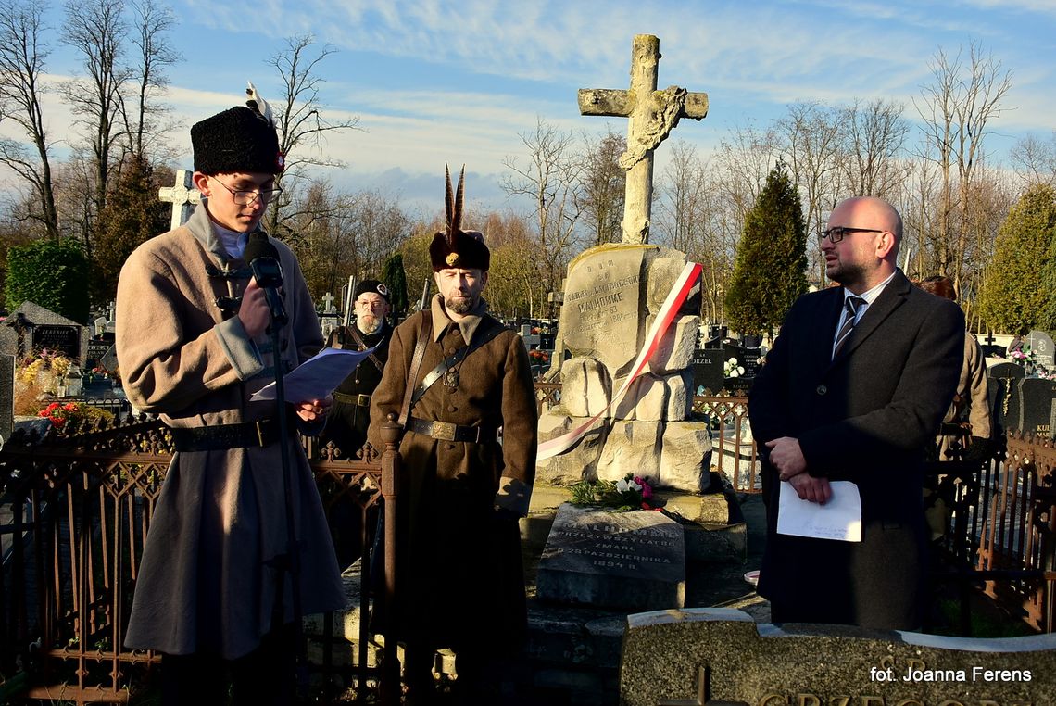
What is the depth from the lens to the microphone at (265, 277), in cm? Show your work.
Opposite edges: (249, 234), (288, 319)
True size across the line of sight: about 24.2 cm
Size in pixels = sqrt((288 - 249)^2 + (319 - 234)^2) = 94 px
Focal length: about 810 px
Distance from the camera = focal length * true size / size in pixels = 810 * 24.2 / 94 = 208.5 cm
